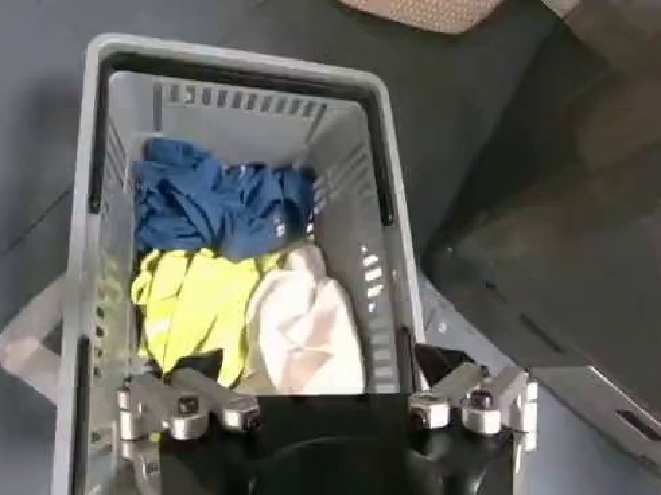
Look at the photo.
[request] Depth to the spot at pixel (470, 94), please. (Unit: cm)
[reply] 85.1 cm.
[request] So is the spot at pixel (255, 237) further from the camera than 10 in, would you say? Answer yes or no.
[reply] Yes
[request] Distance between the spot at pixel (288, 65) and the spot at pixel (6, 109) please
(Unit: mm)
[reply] approx 393 mm
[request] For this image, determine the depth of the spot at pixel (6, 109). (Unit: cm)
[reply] Its depth is about 54.9 cm.
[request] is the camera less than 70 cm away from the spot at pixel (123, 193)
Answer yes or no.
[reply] Yes
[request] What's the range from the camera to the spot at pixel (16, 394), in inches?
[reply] Roughly 18.2 in from the viewpoint.
